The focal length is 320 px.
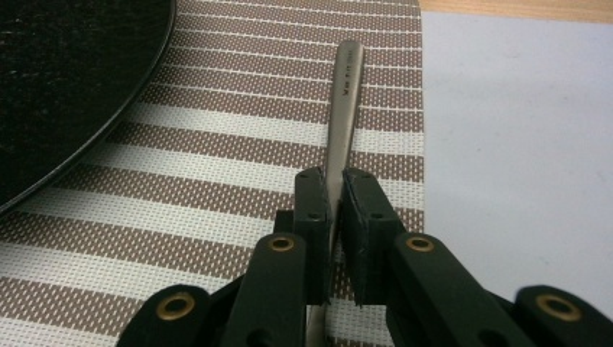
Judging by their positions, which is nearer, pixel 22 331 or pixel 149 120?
pixel 22 331

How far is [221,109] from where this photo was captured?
0.140 meters

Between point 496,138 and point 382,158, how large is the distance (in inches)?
1.94

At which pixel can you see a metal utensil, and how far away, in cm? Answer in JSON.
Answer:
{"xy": [344, 114], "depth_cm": 13.1}

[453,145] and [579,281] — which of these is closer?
[579,281]

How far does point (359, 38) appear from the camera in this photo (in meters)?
0.160

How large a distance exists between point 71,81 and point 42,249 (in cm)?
7.0

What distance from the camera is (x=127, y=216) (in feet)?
0.378

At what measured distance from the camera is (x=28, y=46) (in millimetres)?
146

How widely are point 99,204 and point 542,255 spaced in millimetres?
160

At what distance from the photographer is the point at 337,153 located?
0.381 ft

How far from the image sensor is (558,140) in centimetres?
12.8

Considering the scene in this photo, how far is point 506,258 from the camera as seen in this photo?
0.348ft

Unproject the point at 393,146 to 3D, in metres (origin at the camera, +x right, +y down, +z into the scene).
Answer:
(0.036, -0.011, 0.128)

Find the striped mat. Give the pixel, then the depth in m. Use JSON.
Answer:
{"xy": [239, 145], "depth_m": 0.130}

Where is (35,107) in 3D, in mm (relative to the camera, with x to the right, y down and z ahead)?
(-110, -27, 127)

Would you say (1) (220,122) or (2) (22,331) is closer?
(2) (22,331)

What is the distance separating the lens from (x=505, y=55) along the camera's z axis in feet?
0.500
